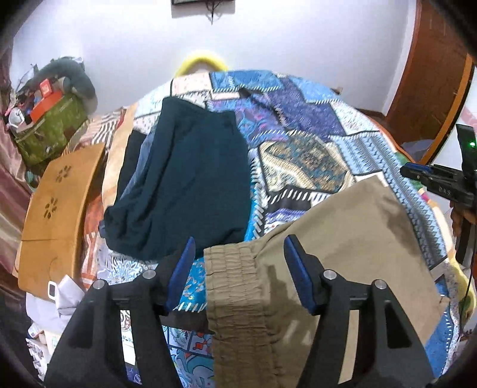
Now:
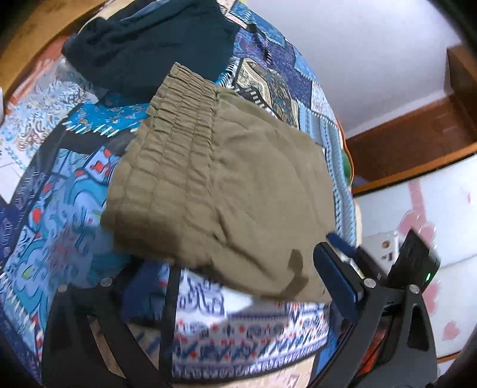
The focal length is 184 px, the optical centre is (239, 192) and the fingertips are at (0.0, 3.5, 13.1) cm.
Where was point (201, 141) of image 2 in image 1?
[260, 333]
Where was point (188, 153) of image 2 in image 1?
[253, 349]
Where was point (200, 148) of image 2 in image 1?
[261, 340]
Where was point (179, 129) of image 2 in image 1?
[239, 329]
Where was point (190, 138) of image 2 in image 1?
[250, 334]
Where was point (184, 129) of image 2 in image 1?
[243, 328]
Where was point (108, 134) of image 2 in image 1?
[191, 309]
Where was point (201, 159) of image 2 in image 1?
[265, 349]
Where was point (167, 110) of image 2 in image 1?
[224, 316]
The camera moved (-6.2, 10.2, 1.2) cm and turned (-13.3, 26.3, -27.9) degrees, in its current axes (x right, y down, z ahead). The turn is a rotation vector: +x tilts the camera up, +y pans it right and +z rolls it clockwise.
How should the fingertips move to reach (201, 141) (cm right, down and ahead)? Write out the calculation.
Same point in image 1: (260, 333)
Lens distortion: too large to triangulate
Estimated depth ≈ 12.7 cm
Right of the camera = (x − centre x) × depth ÷ focal length = (201 − 239) × 12.7 ÷ 184 = -2.6 cm
Down from the camera = (y − centre y) × depth ÷ focal length = (141 − 192) × 12.7 ÷ 184 = -3.5 cm
Offset = (right, down, depth) − fingertips = (-2.6, -3.5, 12.7) − (0.0, 3.5, 13.1) = (-2.6, -7.0, -0.4) cm
Between the fingers? no
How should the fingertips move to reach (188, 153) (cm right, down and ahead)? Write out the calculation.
Same point in image 1: (253, 349)
Lens distortion: too large to triangulate
Estimated depth ≈ 11.5 cm
Right of the camera = (x − centre x) × depth ÷ focal length = (188 − 239) × 11.5 ÷ 184 = -3.2 cm
Down from the camera = (y − centre y) × depth ÷ focal length = (153 − 192) × 11.5 ÷ 184 = -2.4 cm
Offset = (right, down, depth) − fingertips = (-3.2, -2.4, 11.5) − (0.0, 3.5, 13.1) = (-3.2, -5.9, -1.6) cm
Between the fingers? no
